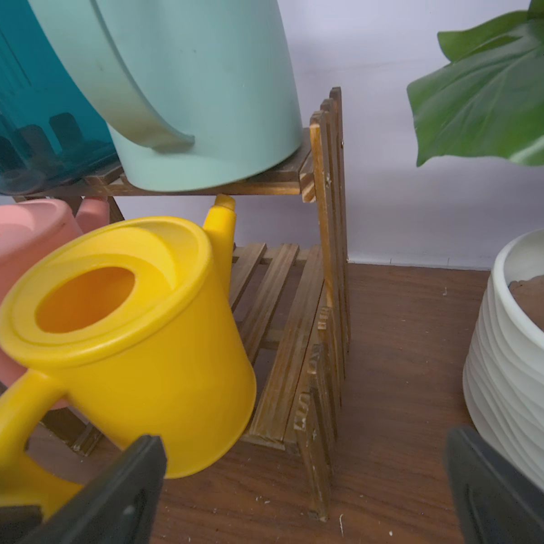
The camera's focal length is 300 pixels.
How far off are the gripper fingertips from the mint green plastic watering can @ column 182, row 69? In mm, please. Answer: roughly 158 mm
